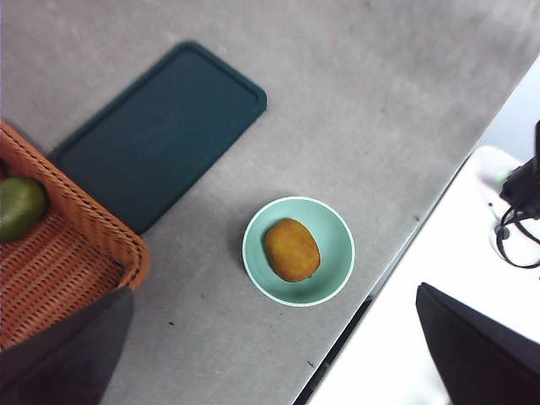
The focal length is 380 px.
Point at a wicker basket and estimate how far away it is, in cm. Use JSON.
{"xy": [79, 255], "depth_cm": 43.6}
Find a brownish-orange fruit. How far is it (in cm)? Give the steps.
Location: (291, 248)
Edge pixels: (277, 222), (305, 278)
Apparent span = √((305 - 277)² + (278 - 222)²) = 63 px
Real span ≈ 6.8 cm
Depth = focal length × real span / apparent span = 380 × 6.8 / 63 = 41.0 cm
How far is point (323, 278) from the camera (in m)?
0.43
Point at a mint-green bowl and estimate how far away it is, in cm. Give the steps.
Location: (331, 232)
Edge pixels: (298, 197), (298, 305)
Apparent span = 305 - 197 = 108 px
Real span ≈ 11.9 cm
Depth = focal length × real span / apparent span = 380 × 11.9 / 108 = 41.9 cm
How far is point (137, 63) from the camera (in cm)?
55.0
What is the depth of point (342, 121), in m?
0.53
